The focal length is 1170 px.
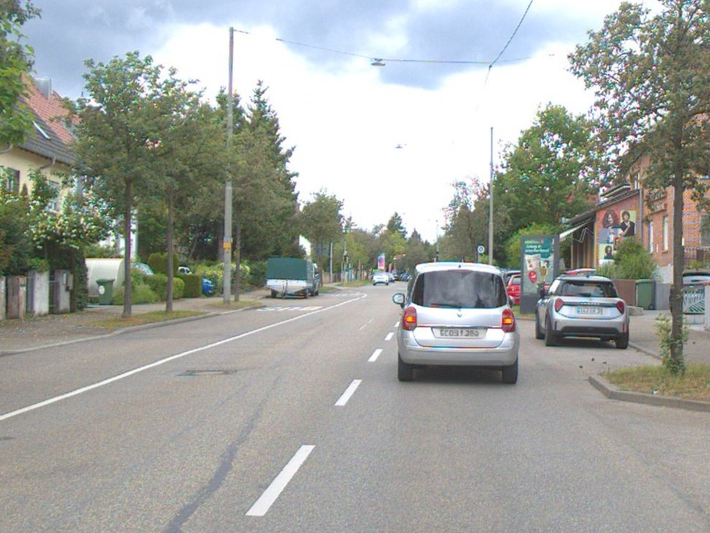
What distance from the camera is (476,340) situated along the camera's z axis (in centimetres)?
1502

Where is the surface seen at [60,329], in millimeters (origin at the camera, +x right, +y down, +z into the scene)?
(-7154, 1469, 29272)

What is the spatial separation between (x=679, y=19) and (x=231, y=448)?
8278 millimetres

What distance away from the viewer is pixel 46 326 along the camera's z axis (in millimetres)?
30680

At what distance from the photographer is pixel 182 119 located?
120 feet

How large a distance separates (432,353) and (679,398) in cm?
324

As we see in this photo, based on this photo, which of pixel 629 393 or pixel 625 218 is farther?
pixel 625 218

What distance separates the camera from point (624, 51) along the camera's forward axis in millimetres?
15363

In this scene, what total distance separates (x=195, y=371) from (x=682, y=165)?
762 cm

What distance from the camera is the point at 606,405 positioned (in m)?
13.6

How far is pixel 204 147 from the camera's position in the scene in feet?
118

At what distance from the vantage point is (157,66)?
3098 cm

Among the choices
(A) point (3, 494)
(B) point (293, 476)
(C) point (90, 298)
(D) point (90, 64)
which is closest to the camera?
(A) point (3, 494)

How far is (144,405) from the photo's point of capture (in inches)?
537

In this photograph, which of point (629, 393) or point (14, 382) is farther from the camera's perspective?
point (14, 382)

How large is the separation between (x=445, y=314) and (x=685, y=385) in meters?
3.14

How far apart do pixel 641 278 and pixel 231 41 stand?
18317 millimetres

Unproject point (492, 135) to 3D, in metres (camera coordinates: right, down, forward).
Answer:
(9.09, -8.28, 76.89)

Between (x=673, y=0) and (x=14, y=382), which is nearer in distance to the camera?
(x=673, y=0)

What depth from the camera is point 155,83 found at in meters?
30.8

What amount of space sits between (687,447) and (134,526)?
211 inches

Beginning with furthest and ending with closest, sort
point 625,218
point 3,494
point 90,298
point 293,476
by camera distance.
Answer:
1. point 625,218
2. point 90,298
3. point 293,476
4. point 3,494

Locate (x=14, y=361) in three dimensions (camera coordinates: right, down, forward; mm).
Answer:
(-5734, 1534, 20333)
